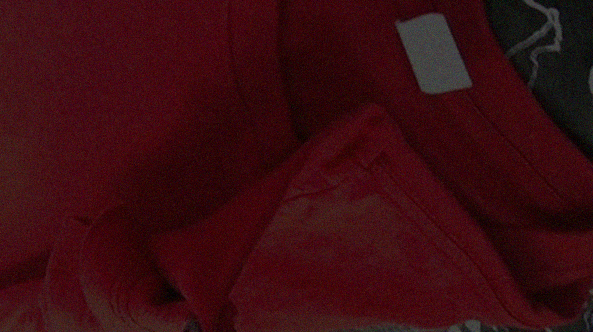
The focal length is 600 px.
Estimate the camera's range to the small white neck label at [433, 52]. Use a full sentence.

The small white neck label at [433, 52] is at a depth of 205 mm.

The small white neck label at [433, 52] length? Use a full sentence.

In the real world, the longest dimension of the small white neck label at [433, 52] is about 28 mm.

